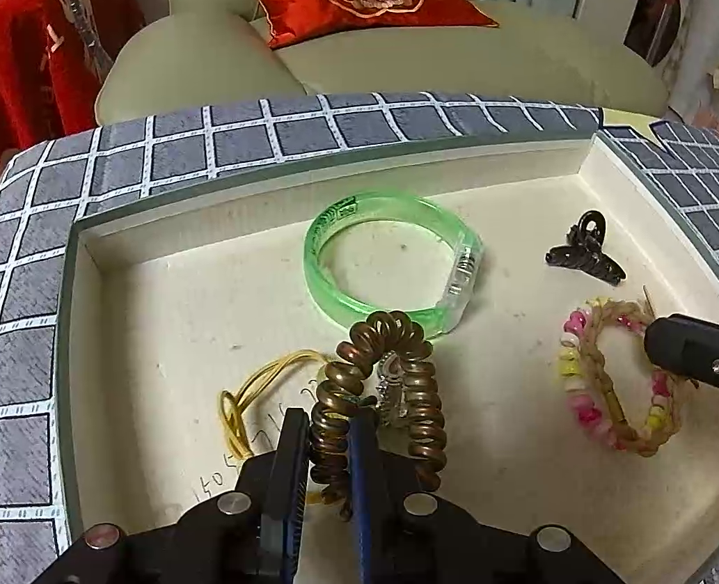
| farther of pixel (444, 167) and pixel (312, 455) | Pixel (444, 167). |
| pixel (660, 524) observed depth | 12.2 centimetres. |
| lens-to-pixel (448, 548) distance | 6.4 centimetres. |
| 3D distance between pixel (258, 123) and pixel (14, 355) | 19.7 centimetres. |
